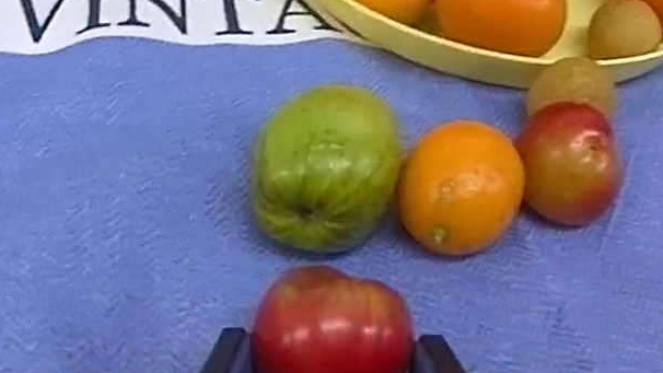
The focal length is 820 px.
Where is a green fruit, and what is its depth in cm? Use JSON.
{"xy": [327, 167], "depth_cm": 18.8}
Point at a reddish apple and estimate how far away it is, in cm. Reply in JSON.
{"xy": [568, 164], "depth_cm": 20.2}
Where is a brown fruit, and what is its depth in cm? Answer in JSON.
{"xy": [571, 88], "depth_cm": 22.5}
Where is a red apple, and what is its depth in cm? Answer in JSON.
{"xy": [333, 345], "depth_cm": 14.4}
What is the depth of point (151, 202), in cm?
20.4
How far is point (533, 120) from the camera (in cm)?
21.3
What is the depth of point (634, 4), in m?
0.262
